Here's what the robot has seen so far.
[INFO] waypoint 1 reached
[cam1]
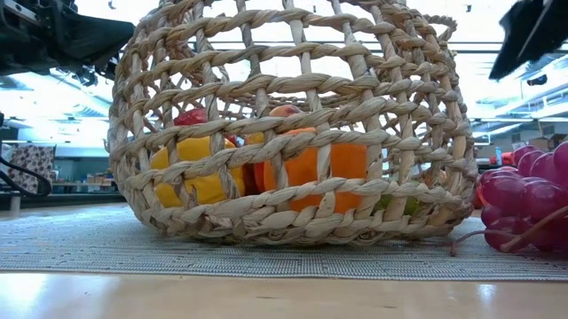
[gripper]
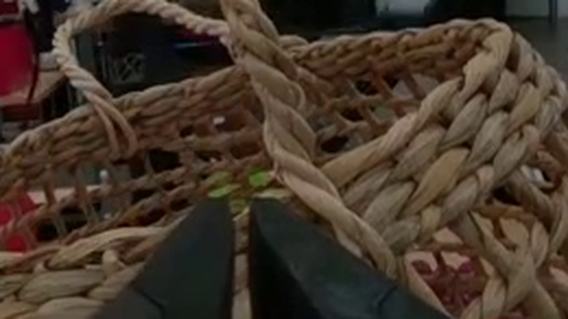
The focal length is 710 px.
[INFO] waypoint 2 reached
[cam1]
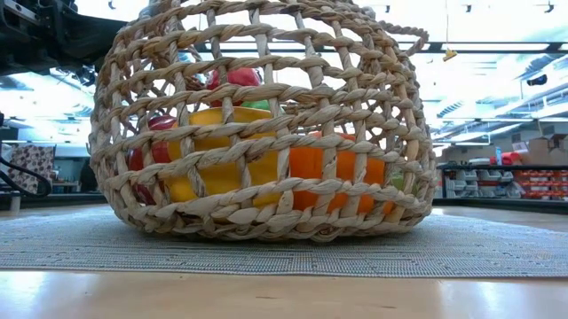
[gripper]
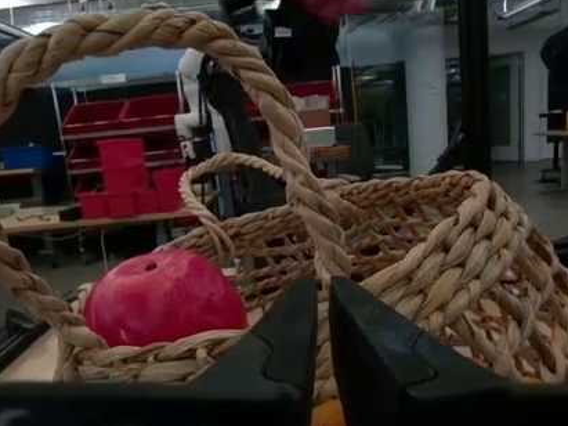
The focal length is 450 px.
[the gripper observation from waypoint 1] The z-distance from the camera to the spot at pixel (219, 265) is 8.1cm.
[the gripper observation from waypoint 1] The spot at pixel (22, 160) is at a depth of 26.7cm.
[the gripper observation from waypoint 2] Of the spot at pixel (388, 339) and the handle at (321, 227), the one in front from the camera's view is the spot at pixel (388, 339).
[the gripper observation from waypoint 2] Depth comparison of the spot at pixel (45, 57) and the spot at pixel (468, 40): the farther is the spot at pixel (468, 40).
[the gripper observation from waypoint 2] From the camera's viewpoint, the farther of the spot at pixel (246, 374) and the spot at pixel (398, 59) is the spot at pixel (398, 59).
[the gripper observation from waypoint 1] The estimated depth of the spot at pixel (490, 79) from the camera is 17.4cm.
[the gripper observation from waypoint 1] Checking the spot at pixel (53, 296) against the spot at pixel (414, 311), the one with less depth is the spot at pixel (414, 311).
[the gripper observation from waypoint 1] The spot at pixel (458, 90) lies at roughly 16.8cm from the camera.
